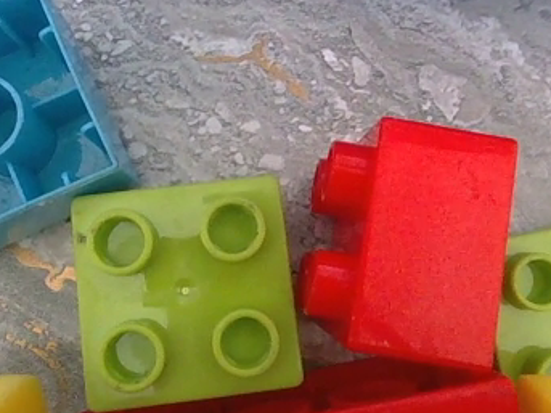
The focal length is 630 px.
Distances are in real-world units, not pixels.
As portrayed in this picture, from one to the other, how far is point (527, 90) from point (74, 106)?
83mm

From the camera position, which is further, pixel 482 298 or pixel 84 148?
pixel 84 148

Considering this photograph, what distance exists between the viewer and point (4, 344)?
0.110 metres

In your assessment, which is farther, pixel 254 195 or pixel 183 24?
pixel 183 24

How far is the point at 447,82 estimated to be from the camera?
4.66 inches

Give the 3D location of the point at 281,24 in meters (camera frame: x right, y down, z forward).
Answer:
(0.001, -0.034, 0.118)

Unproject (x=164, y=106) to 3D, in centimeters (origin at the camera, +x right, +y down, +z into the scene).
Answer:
(-2.0, -1.8, 11.5)

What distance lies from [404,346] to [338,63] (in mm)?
57

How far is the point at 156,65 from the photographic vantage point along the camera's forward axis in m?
0.116

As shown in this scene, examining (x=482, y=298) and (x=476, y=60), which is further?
(x=476, y=60)

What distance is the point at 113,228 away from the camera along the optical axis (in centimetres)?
9.4

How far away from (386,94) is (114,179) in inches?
2.09

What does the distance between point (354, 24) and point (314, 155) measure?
2.6 centimetres

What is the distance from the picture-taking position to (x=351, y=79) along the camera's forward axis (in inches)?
4.62

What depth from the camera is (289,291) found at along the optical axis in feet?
0.306

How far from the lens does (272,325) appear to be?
0.089m

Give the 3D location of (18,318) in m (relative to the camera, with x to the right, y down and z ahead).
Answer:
(-0.045, 0.020, 0.110)

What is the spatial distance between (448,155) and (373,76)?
0.038 meters

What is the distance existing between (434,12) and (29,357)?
0.319 ft

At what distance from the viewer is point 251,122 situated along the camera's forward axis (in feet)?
0.379

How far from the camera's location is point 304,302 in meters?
0.092
